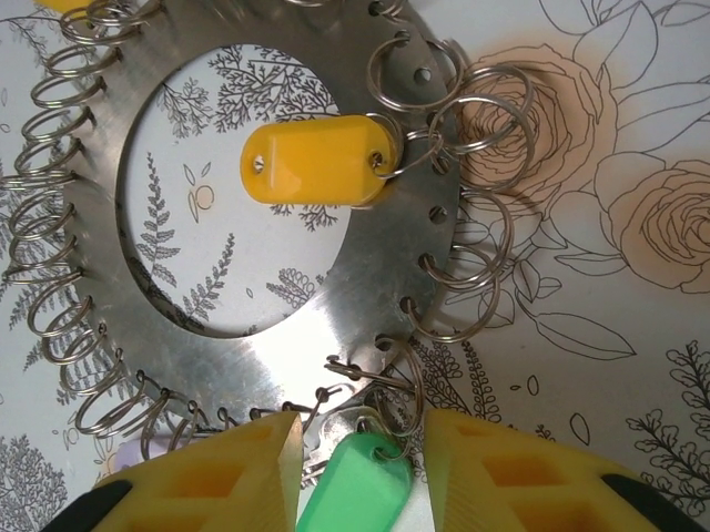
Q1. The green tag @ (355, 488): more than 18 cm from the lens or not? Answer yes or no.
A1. No

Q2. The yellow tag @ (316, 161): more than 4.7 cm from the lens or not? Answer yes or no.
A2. Yes

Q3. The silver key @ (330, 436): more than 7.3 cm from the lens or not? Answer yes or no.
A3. Yes

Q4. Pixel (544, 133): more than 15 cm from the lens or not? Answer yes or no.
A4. No

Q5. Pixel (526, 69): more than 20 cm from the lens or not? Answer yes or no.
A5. No

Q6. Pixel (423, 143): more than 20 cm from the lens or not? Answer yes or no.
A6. No

